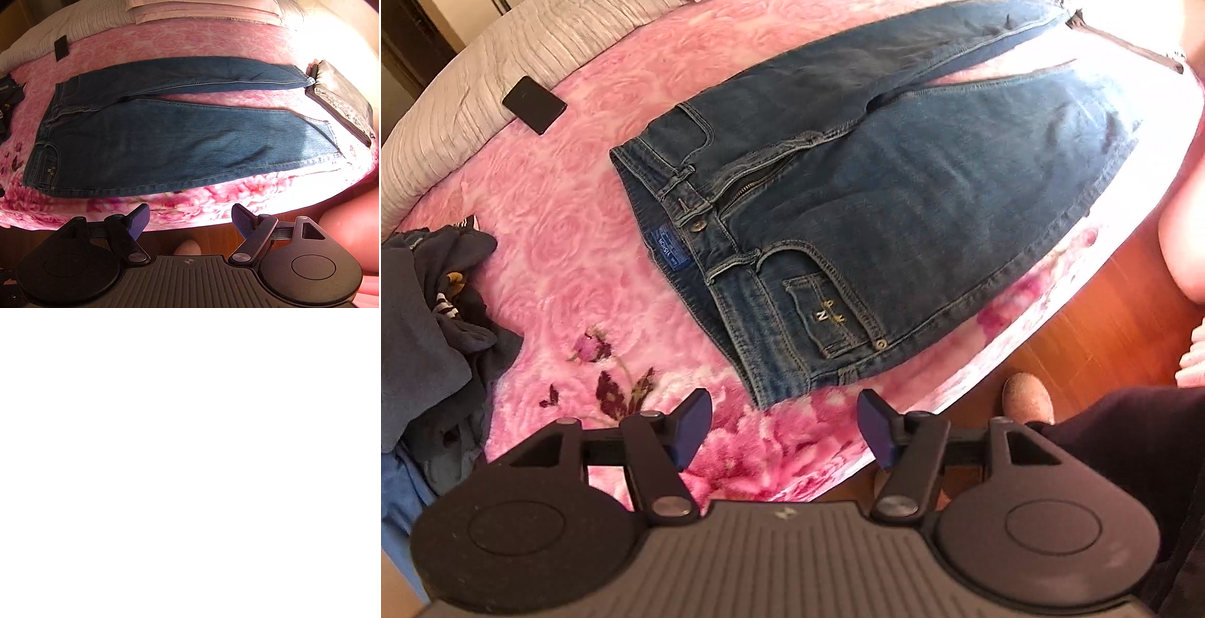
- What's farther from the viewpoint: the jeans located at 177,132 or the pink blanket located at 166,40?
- the pink blanket
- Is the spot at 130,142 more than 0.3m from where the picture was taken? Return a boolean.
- true
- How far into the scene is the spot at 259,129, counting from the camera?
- 0.400m
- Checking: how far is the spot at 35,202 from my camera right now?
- 0.326m
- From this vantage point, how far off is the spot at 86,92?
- 0.445m
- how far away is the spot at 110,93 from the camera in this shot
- 0.428m
